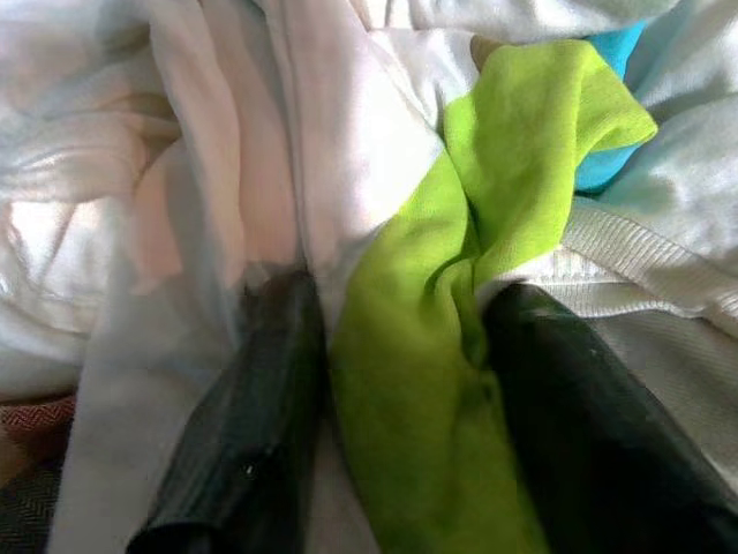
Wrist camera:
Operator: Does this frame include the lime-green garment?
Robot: yes
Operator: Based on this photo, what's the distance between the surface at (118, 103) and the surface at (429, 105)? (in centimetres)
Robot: 7.0 centimetres
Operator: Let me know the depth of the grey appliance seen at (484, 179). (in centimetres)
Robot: This image doesn't seem to have a grey appliance in it.
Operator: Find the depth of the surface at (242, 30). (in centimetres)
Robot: 9.9 centimetres
